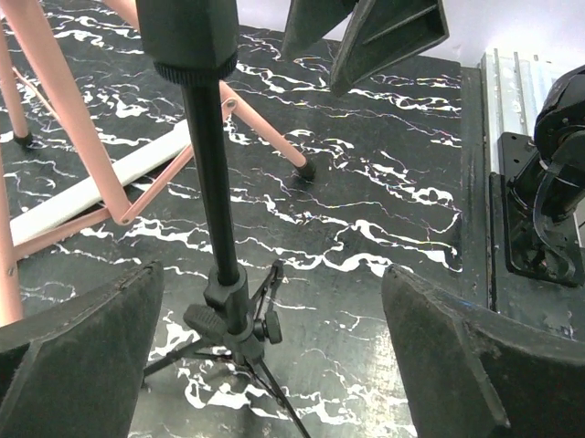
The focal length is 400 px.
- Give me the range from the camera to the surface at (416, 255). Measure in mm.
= 396
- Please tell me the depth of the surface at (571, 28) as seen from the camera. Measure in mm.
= 565
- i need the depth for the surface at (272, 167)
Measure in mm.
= 451
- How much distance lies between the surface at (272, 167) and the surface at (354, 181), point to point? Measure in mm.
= 93
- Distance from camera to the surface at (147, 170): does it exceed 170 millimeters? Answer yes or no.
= yes
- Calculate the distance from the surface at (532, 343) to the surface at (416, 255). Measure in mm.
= 331
